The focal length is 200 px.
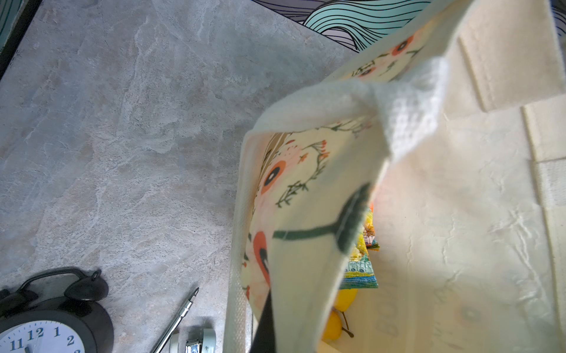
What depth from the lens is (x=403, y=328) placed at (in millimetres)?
248

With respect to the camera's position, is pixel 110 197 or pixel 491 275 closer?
pixel 491 275

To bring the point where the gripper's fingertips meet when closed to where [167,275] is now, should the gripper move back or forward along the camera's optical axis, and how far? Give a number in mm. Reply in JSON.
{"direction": "forward", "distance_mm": 168}

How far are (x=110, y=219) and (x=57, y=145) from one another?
0.361 ft

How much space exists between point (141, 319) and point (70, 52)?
353 millimetres

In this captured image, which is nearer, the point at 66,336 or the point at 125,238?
the point at 66,336

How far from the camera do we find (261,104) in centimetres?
37.2

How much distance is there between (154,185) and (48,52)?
0.218 metres

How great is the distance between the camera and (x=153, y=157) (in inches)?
11.29

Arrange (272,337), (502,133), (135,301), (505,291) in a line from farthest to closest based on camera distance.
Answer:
(135,301) > (505,291) > (502,133) > (272,337)

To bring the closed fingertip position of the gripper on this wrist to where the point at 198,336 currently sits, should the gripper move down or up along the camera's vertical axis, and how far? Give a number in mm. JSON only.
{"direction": "down", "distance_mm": 140}

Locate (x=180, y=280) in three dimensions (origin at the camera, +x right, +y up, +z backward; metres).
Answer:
(-0.132, -0.125, -0.267)

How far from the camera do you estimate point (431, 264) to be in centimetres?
25.0

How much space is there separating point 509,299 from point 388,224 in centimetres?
12.6

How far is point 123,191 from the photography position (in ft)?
0.870

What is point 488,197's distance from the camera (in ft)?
0.678

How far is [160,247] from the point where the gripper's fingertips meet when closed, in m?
0.236

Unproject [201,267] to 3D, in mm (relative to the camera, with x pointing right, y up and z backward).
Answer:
(-108, -114, -278)

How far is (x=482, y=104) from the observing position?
17.6 centimetres

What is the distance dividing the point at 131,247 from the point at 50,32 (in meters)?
0.303

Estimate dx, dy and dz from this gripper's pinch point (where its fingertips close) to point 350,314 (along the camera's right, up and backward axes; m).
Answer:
(0.103, -0.127, -0.189)

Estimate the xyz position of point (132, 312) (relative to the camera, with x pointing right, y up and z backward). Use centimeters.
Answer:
(-17.9, -15.1, -24.2)

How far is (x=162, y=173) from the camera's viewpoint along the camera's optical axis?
0.940 ft

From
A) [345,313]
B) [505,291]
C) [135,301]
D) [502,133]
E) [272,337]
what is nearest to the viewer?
[272,337]

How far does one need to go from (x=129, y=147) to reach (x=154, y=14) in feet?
0.739

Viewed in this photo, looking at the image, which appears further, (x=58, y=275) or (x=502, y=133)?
(x=58, y=275)

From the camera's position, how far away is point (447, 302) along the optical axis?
0.760 feet
